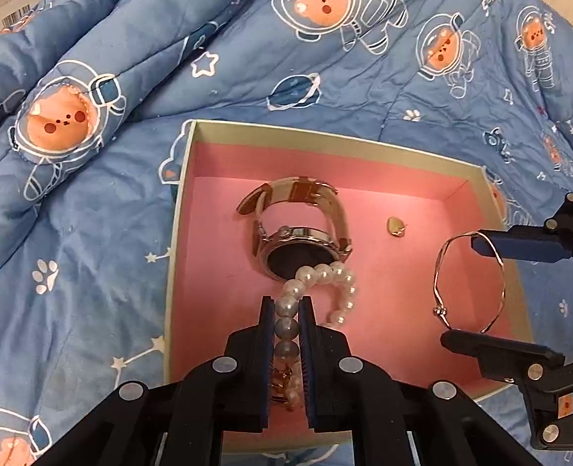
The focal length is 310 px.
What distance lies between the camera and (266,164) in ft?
0.583

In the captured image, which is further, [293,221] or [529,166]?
[529,166]

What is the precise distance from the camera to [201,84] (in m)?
0.191

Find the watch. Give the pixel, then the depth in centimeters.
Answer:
(300, 244), 14.0 centimeters

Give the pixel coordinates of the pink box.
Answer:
(186, 224)

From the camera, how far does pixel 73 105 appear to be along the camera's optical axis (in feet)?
0.430

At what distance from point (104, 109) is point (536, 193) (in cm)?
42.8

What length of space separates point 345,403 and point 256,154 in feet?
0.451

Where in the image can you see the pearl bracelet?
[325, 278]

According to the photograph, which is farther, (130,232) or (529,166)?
(529,166)

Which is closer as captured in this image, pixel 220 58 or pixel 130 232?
pixel 130 232

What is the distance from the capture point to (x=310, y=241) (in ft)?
0.458

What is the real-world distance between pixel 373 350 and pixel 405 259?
66 millimetres

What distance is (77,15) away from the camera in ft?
0.414

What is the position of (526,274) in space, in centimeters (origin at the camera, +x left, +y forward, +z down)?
(-21.9, 21.4, 4.0)

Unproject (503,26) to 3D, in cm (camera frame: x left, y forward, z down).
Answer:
(-27.4, 24.2, -25.7)

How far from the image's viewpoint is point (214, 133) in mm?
152

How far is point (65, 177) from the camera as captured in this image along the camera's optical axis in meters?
0.143

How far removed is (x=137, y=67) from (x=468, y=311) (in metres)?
0.272

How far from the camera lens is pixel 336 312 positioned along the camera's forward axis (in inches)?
6.35
